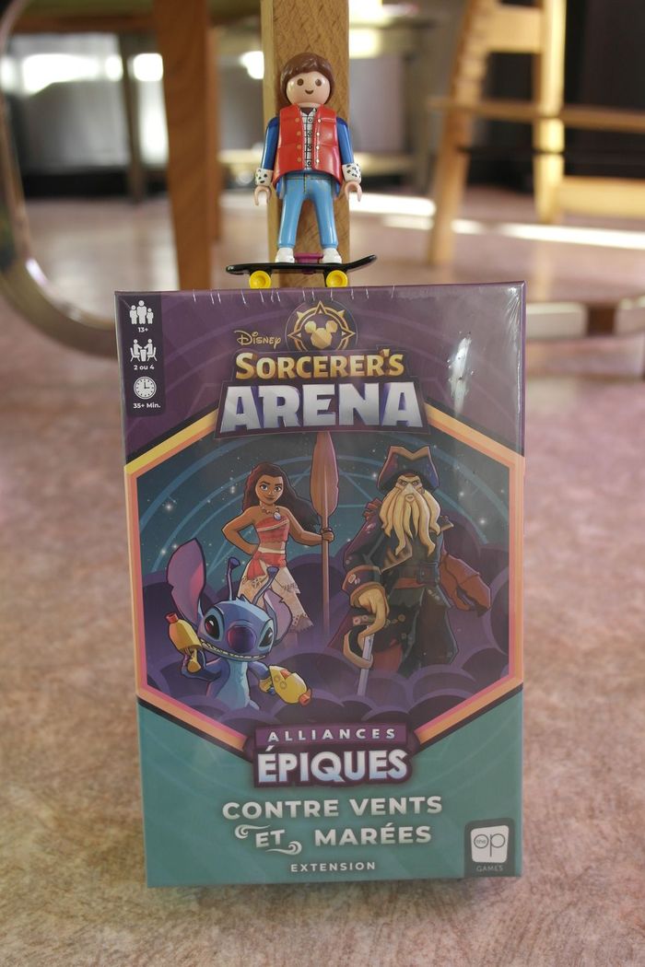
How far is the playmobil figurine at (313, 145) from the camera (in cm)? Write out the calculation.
Endpoints: (299, 54), (293, 263)
Actual span ~ 7.5 cm
Span in pixels = sqrt((299 - 293)**2 + (263 - 54)**2) = 209 px
Focal length ~ 890 px
Depth = focal length * actual span / span in pixels = 890 * 7.5 / 209 = 31.9 cm
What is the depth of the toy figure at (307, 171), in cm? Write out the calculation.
Endpoints: (295, 56), (294, 263)
Actual span ~ 7.5 cm
Span in pixels = sqrt((295 - 294)**2 + (263 - 56)**2) = 207 px
Depth = focal length * actual span / span in pixels = 890 * 7.5 / 207 = 32.2 cm
